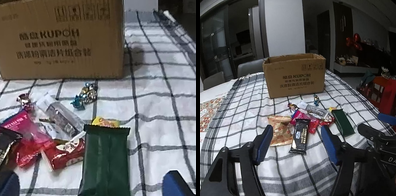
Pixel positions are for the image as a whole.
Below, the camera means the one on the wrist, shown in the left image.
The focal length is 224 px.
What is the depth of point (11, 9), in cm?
31.2
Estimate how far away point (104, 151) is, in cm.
23.1
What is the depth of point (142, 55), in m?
0.435
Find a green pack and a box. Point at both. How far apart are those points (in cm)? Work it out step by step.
Green pack: pixel (107, 165), depth: about 22.0 cm
Box: pixel (59, 31), depth: about 32.8 cm
Gap in the image plane: about 19.0 cm
Depth gap = 32.8 - 22.0 = 10.8 cm
Total distance = sqrt(gap in the image plane^2 + depth gap^2) = sqrt(19.0^2 + 10.8^2) = 21.9 cm
